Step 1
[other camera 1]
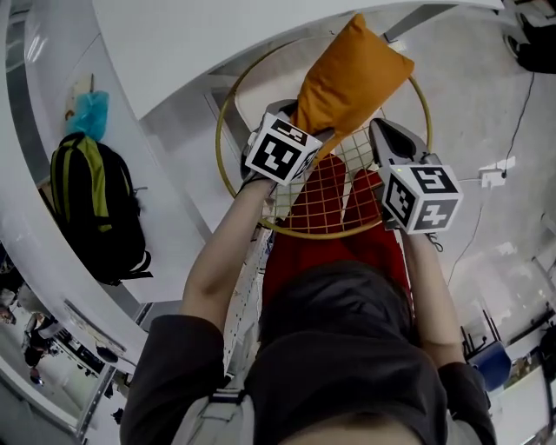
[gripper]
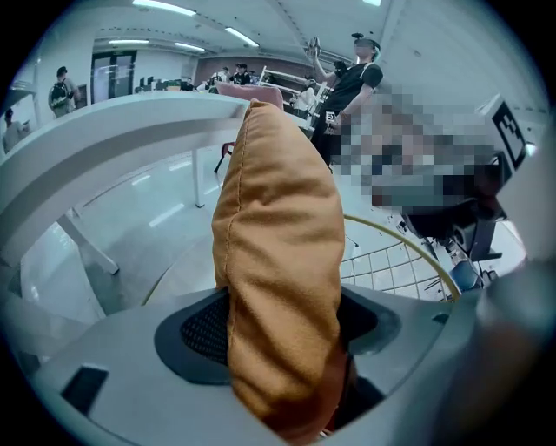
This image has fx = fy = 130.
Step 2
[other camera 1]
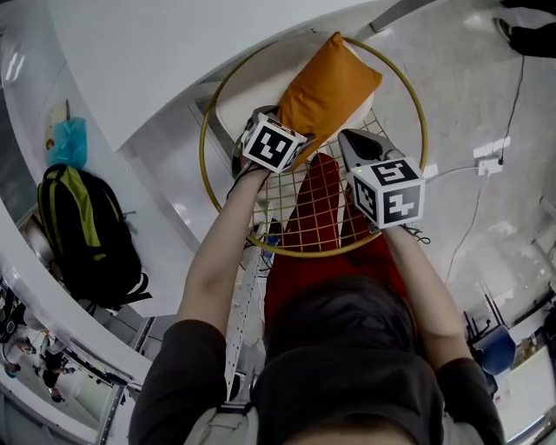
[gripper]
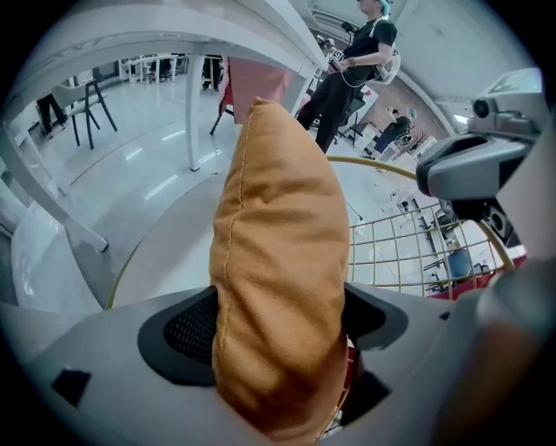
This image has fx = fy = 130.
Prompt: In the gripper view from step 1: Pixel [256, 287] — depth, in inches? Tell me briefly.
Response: Depth: 3.2 in.

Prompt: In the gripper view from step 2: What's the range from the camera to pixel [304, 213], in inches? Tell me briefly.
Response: I'd say 3.3 in.

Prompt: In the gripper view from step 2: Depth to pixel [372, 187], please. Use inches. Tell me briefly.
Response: Estimated at 75.5 in.

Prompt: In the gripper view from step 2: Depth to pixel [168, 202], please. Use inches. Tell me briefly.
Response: 23.8 in from the camera.

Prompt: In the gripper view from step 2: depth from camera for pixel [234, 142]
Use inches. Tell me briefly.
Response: About 43.4 in.

